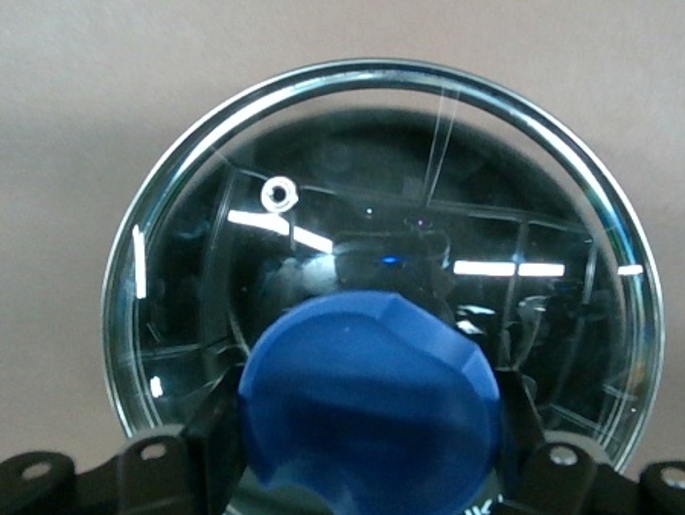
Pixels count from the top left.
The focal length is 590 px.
the blue knob - width: 6.0 cm
the blue knob or the lid at pixel <414, 180> in front: the blue knob
